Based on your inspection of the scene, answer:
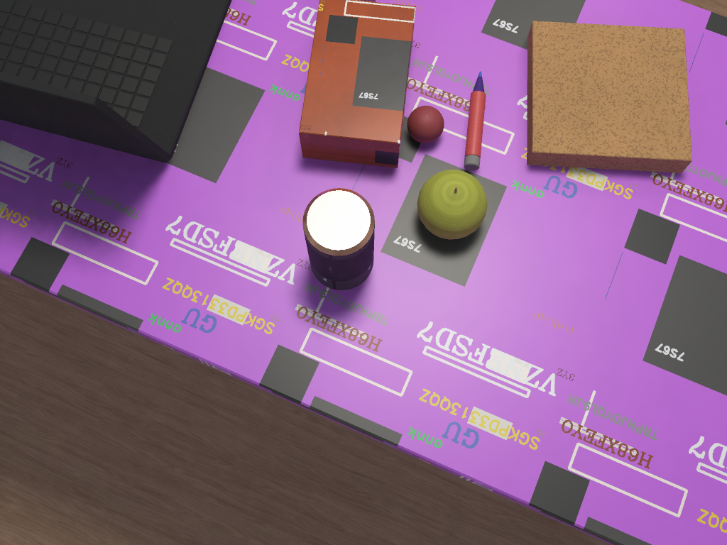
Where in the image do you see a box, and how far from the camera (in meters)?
(608, 97), 0.920 meters

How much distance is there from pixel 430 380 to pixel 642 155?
1.062ft

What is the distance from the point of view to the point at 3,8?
3.206 ft

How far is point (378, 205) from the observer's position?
919 millimetres

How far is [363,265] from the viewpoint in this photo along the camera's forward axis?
0.836 m

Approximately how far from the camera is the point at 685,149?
90.2 centimetres

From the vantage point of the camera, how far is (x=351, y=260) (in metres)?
0.798

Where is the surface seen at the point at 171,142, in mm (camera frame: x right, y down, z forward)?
(-207, -140, 928)

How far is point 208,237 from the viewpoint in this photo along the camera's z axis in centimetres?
90.9

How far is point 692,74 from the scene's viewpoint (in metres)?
0.965

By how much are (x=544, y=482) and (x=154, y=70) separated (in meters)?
0.602

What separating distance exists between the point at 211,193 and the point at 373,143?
185 mm

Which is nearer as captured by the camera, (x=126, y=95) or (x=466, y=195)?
(x=466, y=195)

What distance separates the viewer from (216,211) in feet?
3.011

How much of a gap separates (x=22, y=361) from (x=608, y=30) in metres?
1.407

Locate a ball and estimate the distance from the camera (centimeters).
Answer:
(425, 124), 90.6 centimeters

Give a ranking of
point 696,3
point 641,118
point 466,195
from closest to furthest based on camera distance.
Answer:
point 466,195
point 641,118
point 696,3

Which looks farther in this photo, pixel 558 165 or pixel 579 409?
pixel 558 165

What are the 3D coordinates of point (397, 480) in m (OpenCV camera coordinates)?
(0.070, 0.424, 1.757)
